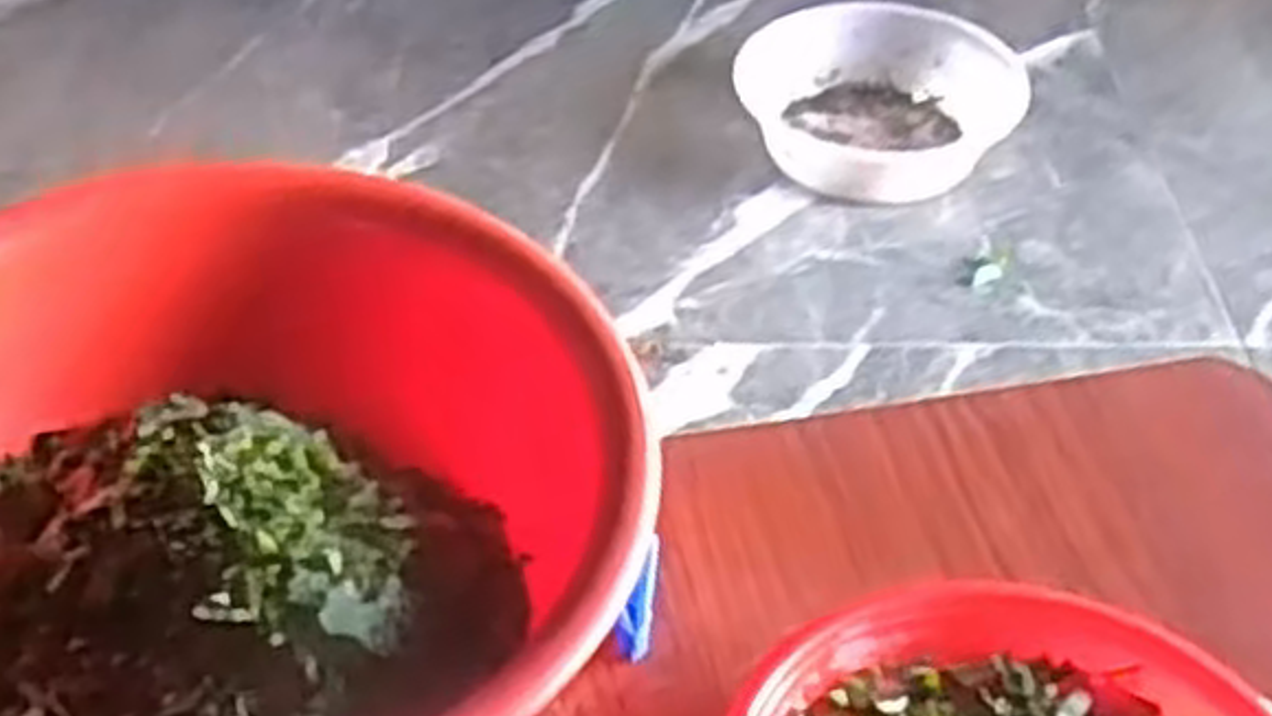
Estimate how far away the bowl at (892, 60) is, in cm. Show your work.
Edge pixels: (734, 92), (1031, 92)
Physical size ≈ 32.2 cm
Size in the image = 1031 - 734 = 297 px
Focal length ≈ 1540 px
Distance from the camera = focal length × physical size / size in the image = 1540 × 32.2 / 297 = 167.0 cm
